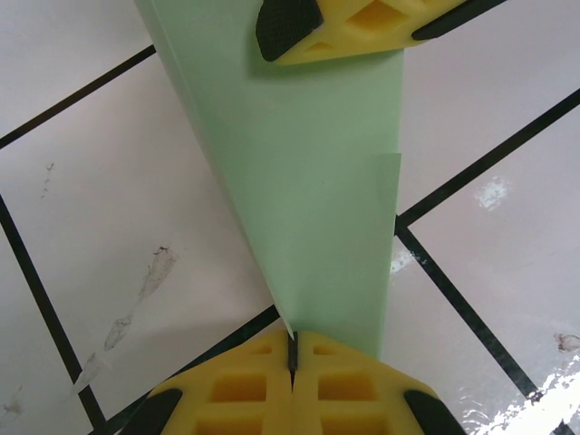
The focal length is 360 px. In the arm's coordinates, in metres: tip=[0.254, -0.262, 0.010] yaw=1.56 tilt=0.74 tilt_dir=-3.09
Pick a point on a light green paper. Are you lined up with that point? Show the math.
Light green paper: at (299, 138)
Spot straight below the gripper: (294, 348)
Gap right in the picture ≈ 0.001 m
Gap up in the picture ≈ 0.061 m
Picture right, in the arm's axes = (cos(yaw), sin(yaw)) = (cos(1.56), sin(1.56)) = (0.011, 1.000)
Picture up, in the arm's axes = (-sin(yaw), cos(yaw)) = (-1.000, 0.011)
Move = gap right · picture right + gap up · picture up = 0.001 · (0.011, 1.000) + 0.061 · (-1.000, 0.011) = (-0.061, 0.002) m
Goal = tip + move = (0.254, -0.262) + (-0.061, 0.002) = (0.193, -0.260) m
Distance to move = √((-0.061)² + 0.002²) = 0.061 m
Lined up (within 0.02 m)? 0.061 ≥ 0.02, so no
